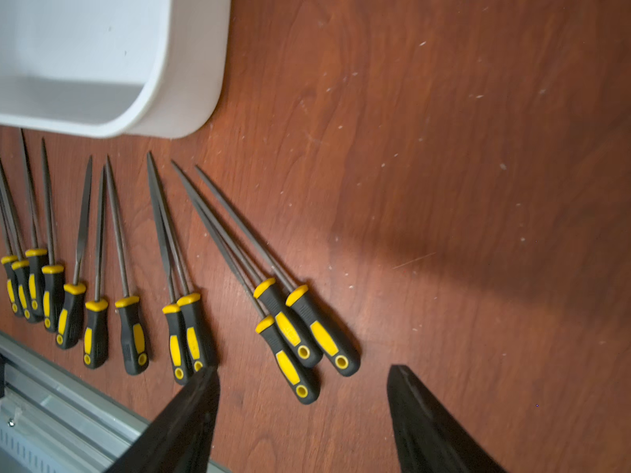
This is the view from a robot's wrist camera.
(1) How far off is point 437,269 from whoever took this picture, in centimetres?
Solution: About 15.9 centimetres.
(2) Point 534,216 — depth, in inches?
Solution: About 5.6 inches.
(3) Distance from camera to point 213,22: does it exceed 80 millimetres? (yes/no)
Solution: Yes.
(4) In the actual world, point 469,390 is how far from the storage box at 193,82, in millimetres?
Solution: About 235 millimetres.
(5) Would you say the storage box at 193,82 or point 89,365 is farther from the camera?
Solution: Point 89,365.
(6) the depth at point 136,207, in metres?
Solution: About 0.216 metres.
